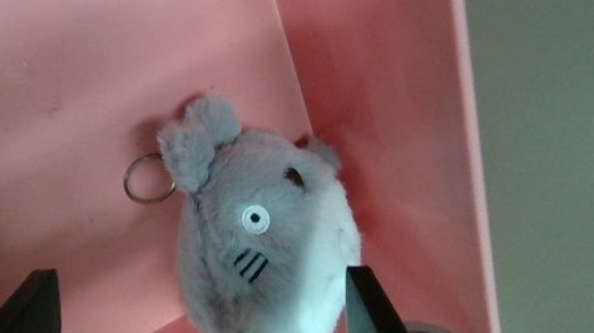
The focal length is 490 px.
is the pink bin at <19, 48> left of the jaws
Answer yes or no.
Yes
